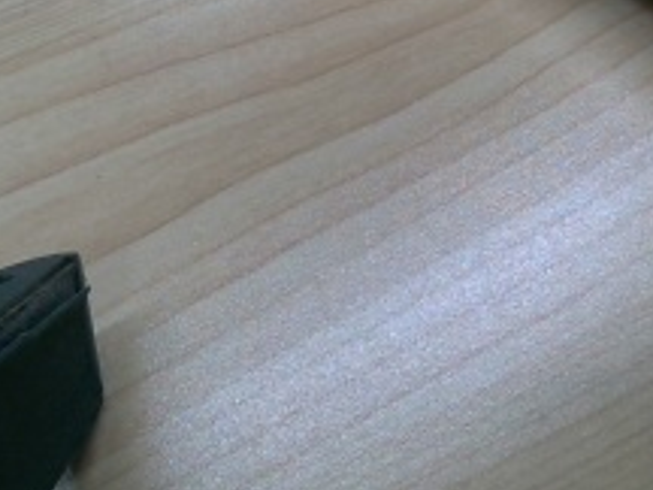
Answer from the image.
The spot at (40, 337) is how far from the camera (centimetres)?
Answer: Roughly 7.3 cm from the viewpoint.
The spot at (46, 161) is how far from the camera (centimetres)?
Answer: Roughly 11.6 cm from the viewpoint.
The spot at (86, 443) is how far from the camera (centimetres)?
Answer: Roughly 9.4 cm from the viewpoint.
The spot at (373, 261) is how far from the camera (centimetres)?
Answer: Roughly 10.6 cm from the viewpoint.
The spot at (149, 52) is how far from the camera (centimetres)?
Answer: Roughly 12.6 cm from the viewpoint.
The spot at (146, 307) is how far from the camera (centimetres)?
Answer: Roughly 10.4 cm from the viewpoint.
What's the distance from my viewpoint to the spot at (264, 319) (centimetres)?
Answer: It's about 10.2 cm away.
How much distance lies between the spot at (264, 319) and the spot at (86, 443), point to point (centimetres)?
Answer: 3.1 cm or so.
